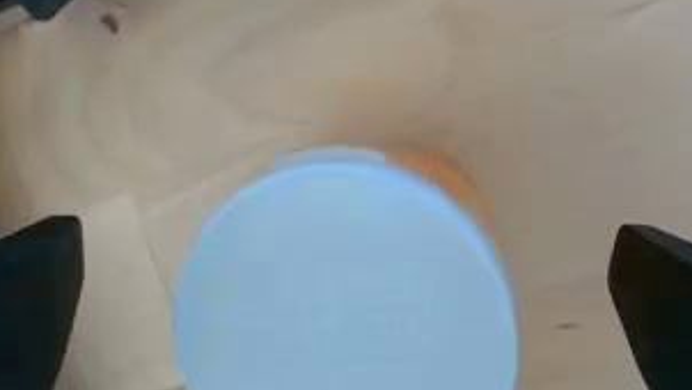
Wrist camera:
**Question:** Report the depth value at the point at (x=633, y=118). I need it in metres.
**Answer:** 0.151

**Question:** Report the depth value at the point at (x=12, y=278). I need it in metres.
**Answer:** 0.081

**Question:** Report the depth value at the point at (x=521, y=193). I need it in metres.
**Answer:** 0.157

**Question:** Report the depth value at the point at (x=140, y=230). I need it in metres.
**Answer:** 0.175

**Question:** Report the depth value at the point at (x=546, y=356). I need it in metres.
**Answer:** 0.162

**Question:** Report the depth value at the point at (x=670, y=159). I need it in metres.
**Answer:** 0.151

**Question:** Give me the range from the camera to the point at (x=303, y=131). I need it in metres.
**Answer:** 0.164

